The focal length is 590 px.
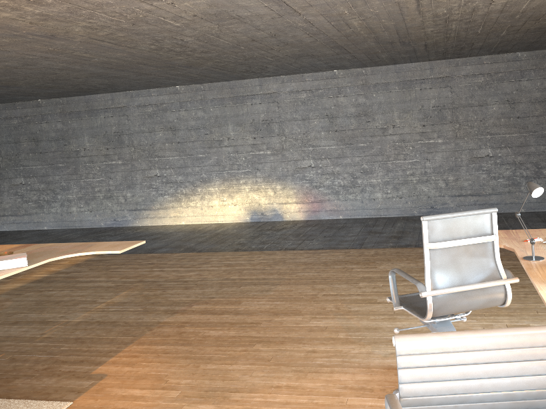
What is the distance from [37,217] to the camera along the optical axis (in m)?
12.1

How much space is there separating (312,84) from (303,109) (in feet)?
1.51

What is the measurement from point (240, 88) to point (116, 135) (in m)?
2.68

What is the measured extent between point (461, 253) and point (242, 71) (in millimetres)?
6617

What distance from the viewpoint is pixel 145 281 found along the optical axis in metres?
6.51

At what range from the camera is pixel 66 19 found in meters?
4.55

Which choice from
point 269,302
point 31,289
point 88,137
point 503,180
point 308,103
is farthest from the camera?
point 88,137

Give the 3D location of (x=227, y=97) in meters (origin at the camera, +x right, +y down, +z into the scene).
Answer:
(-0.83, -1.96, 10.62)

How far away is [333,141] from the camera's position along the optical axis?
10205 millimetres

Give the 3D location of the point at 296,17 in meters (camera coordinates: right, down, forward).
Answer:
(0.21, -1.66, 5.09)

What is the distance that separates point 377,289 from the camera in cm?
547

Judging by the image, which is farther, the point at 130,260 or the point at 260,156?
the point at 260,156

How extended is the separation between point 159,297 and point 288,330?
5.72ft

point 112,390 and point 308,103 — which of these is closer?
point 112,390

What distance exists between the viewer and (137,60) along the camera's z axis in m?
7.06

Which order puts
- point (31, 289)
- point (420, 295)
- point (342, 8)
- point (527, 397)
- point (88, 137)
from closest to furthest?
point (527, 397), point (420, 295), point (342, 8), point (31, 289), point (88, 137)

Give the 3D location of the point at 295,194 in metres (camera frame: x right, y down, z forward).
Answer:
(0.40, -0.19, 10.52)

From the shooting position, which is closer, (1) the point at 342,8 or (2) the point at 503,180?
(1) the point at 342,8

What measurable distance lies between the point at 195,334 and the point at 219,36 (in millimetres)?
2907

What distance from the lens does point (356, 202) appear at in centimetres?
1024

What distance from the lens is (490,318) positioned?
4.44m

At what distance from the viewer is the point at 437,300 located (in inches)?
120

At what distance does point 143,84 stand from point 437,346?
9089 mm
